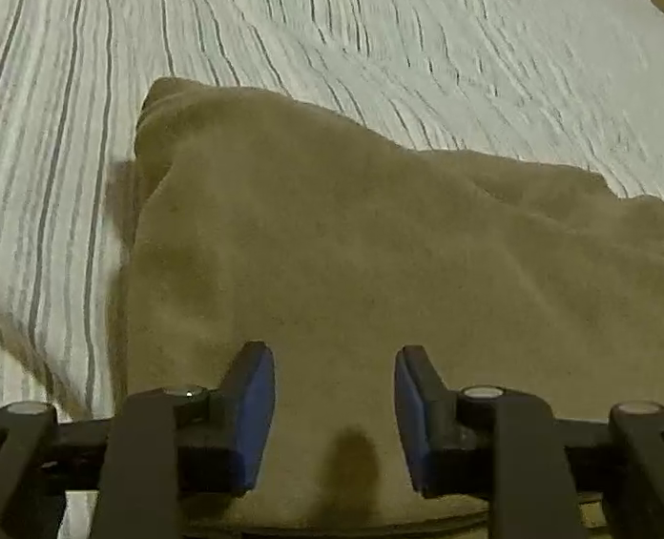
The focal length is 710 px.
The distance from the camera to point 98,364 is 17.0 cm.
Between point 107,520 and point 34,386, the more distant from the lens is point 34,386.
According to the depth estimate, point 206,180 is 19.0 cm from the camera.
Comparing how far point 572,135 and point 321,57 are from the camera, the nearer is point 321,57.
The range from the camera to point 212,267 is 17.8 cm.
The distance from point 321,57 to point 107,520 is 35.6 cm.
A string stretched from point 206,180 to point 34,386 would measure 7.1 cm.
